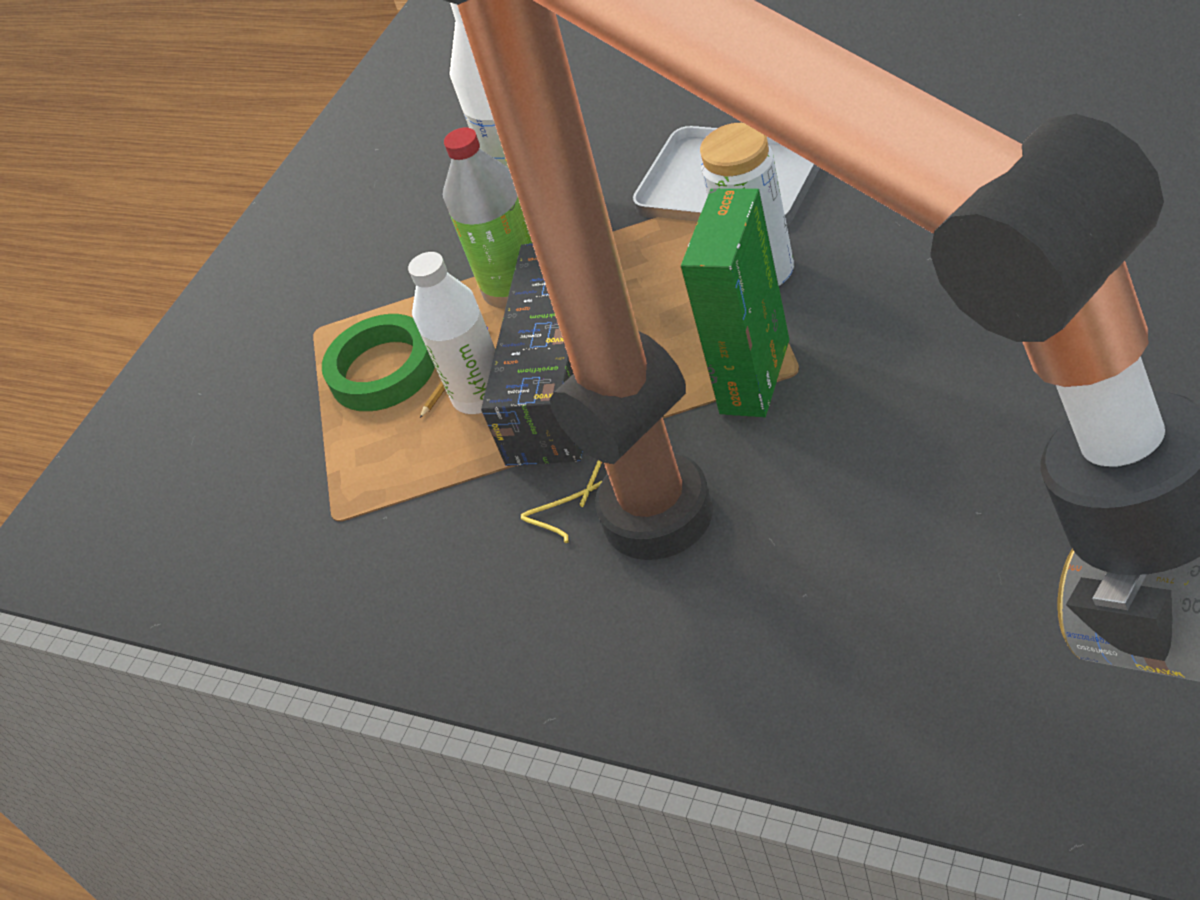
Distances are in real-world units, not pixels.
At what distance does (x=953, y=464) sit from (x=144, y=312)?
6.383 feet

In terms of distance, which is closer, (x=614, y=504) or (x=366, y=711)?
(x=366, y=711)

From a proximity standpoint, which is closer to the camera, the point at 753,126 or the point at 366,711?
the point at 753,126

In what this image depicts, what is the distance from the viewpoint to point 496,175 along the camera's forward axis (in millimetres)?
1339

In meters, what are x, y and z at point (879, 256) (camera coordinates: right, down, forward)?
(0.255, -0.177, 1.356)

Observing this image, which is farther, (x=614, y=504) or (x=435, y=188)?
(x=435, y=188)

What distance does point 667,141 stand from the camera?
4.999 ft

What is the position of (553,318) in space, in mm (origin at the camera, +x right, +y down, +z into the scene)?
(-40, -114, 1289)

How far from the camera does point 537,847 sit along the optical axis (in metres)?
0.962

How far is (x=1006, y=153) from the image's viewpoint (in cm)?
65.0

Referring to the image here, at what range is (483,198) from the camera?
1335 millimetres

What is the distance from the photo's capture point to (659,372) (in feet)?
3.557

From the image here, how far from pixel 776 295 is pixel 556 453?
230 millimetres

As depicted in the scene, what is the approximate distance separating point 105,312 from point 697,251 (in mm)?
1907

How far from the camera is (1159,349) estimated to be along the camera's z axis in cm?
120.4

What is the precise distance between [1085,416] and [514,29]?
0.380 metres

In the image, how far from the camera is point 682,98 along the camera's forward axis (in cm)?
159.4
